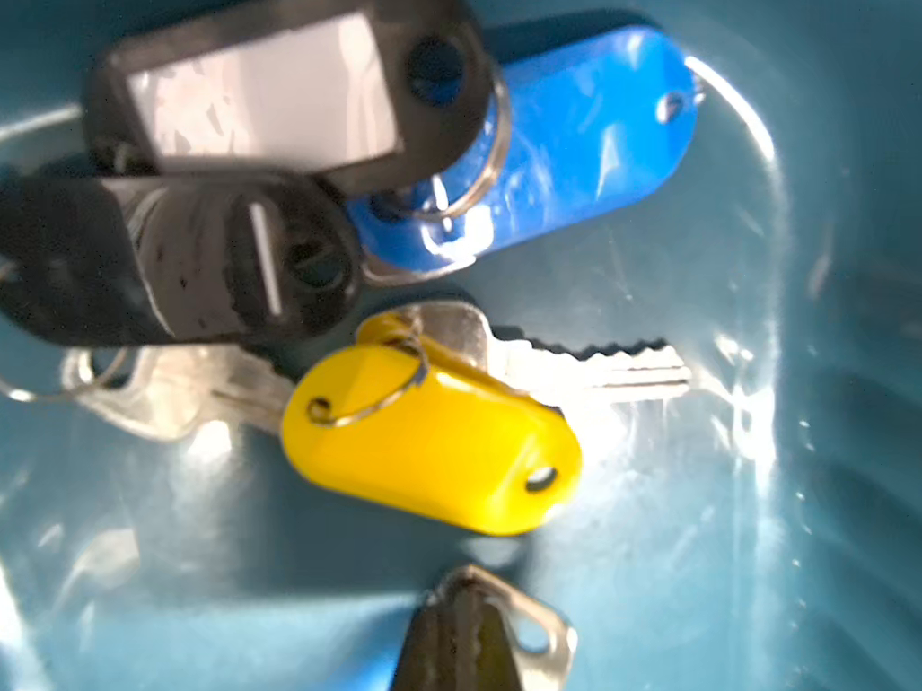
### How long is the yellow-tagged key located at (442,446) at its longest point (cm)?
4.6

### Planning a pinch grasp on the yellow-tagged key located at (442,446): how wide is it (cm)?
2.3

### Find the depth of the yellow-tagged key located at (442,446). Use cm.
8.7

